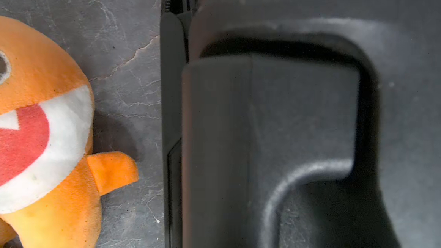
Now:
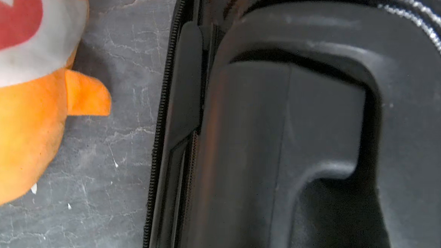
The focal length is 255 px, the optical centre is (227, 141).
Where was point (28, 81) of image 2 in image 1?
[55, 188]
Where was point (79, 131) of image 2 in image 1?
[117, 198]
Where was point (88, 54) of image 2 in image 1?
[106, 122]
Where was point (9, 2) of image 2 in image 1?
[15, 127]
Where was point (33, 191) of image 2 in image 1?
out of view
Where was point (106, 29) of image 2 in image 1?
[115, 92]
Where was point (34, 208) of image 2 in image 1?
out of view
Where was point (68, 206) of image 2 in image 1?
out of view
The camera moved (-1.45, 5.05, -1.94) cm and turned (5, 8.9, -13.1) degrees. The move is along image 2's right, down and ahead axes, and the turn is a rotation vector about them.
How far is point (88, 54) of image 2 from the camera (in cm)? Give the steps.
Match in image 1: (106, 122)
Lens distortion: small, but non-square pixels can throw off triangulation
Depth by eye ~ 23.9 cm
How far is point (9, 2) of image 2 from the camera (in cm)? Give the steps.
Match in image 1: (15, 127)
Lens distortion: small, but non-square pixels can throw off triangulation
Depth by eye ~ 15.1 cm
